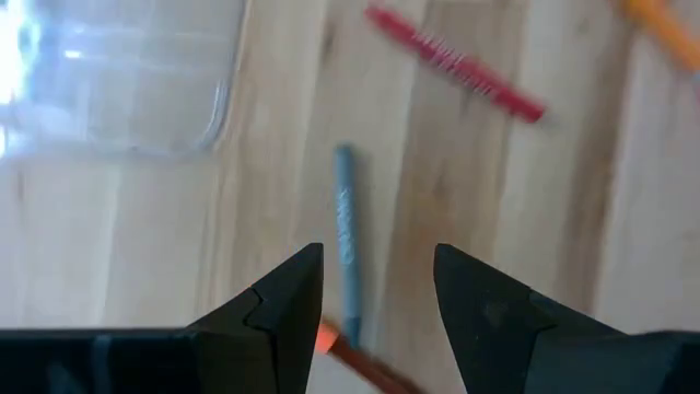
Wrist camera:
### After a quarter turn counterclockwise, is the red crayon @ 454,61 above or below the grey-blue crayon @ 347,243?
above

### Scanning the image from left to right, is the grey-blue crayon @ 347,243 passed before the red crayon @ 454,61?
yes

